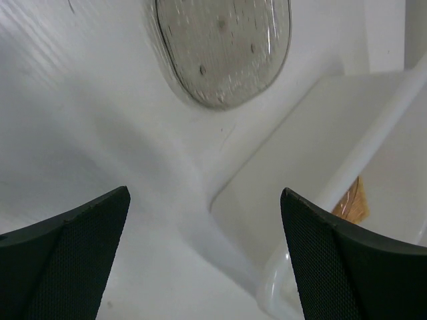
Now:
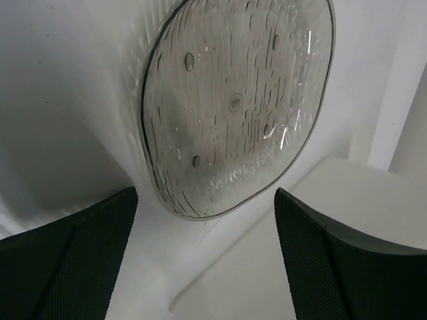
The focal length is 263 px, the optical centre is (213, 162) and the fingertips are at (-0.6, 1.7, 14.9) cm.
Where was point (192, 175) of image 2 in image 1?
[202, 80]
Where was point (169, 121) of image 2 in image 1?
[177, 36]
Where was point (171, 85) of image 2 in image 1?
[174, 10]
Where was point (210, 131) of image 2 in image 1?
[208, 46]
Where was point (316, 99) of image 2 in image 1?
[286, 21]
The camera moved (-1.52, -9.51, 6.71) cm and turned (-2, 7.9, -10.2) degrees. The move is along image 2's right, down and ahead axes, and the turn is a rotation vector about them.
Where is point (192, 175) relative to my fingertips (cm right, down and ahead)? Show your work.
Match in image 1: (202, 80)
Lens distortion: small
Without the rotation = (202, 80) rotated by (2, -7.9, 10.2) degrees = (181, 65)
Parallax in y = 65 - 175 = -110 px
Pixels from centre = 65 - 162 = -97 px
Depth = (focal length · move down - pixels from centre · move ahead) / parallax = (263 · (-9.51) - (-97) · 6.71) / (-110) = (-2501.13 - (-650.87)) / (-110) = -1850.26 / (-110) = 16.8 cm
Right of the camera = (x - centre x) · depth / focal length = (192 - 213) · 16.8 / 263 = -1.3 cm
Down from the camera = (y - centre y) · depth / focal length = (175 - 162) · 16.8 / 263 = 0.8 cm
From the fingertips = (right, down, depth) - fingertips = (-1.3, 0.8, 16.8) - (-0.6, 1.7, 14.9) = (-0.7, -0.9, 1.9) cm
Between the fingers? no
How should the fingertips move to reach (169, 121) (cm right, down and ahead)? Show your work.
Match in image 1: (177, 36)
Lens distortion: small
Without the rotation = (177, 36) rotated by (2, -7.9, 10.2) degrees = (163, 14)
Parallax in y = 14 - 121 = -107 px
Pixels from centre = 14 - 162 = -148 px
Depth = (focal length · move down - pixels from centre · move ahead) / parallax = (263 · (-9.51) - (-148) · 6.71) / (-107) = (-2501.13 - (-993.08)) / (-107) = -1508.05 / (-107) = 14.1 cm
Right of the camera = (x - centre x) · depth / focal length = (169 - 213) · 14.1 / 263 = -2.4 cm
Down from the camera = (y - centre y) · depth / focal length = (121 - 162) · 14.1 / 263 = -2.2 cm
From the fingertips = (right, down, depth) - fingertips = (-2.4, -2.2, 14.1) - (-0.6, 1.7, 14.9) = (-1.8, -3.9, -0.8) cm
Between the fingers? no
